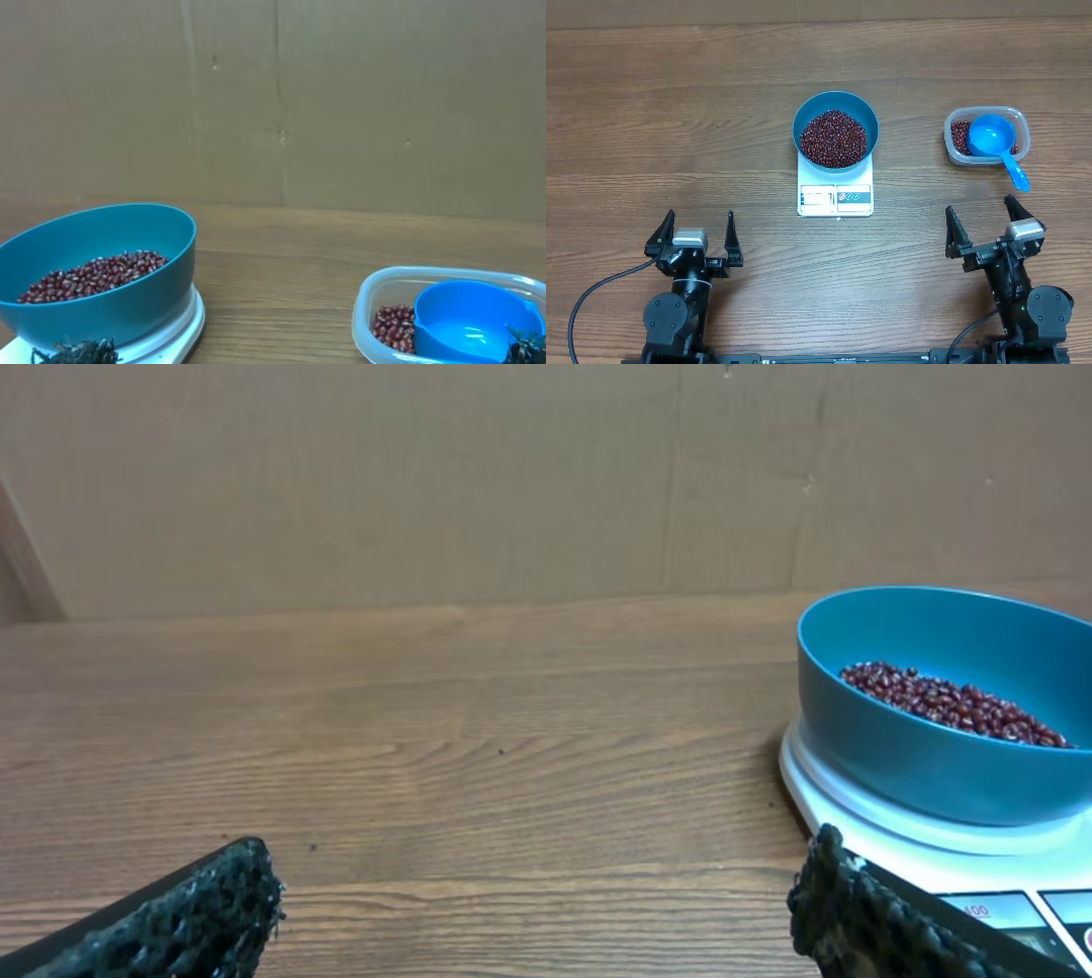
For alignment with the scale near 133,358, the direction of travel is left.
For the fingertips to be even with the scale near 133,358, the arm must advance 6.4 inches.
